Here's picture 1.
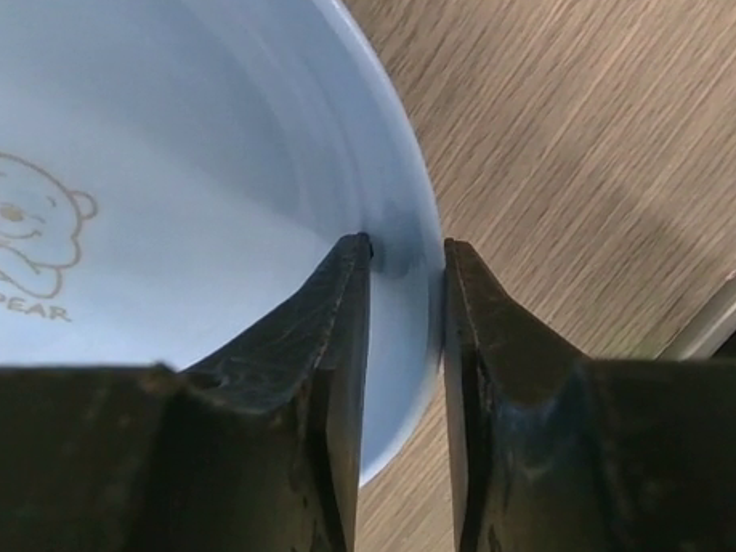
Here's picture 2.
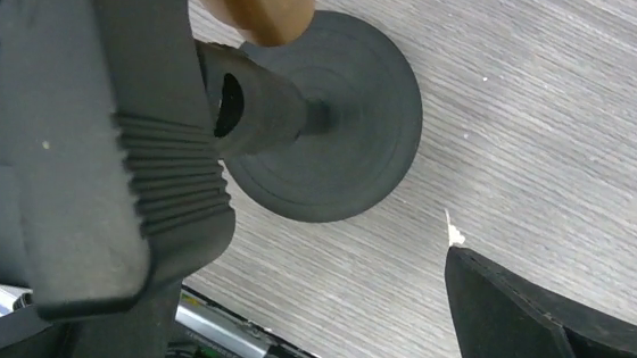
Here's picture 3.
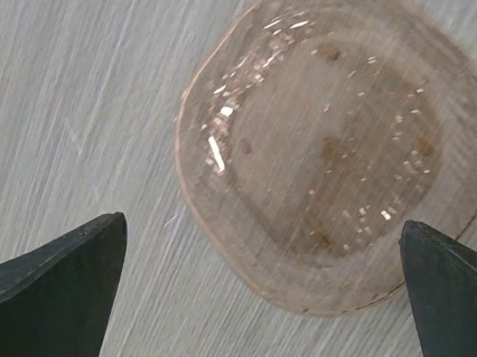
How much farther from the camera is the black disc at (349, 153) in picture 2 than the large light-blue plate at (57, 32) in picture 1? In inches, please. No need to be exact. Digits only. 5
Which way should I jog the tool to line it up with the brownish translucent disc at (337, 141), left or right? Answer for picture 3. right
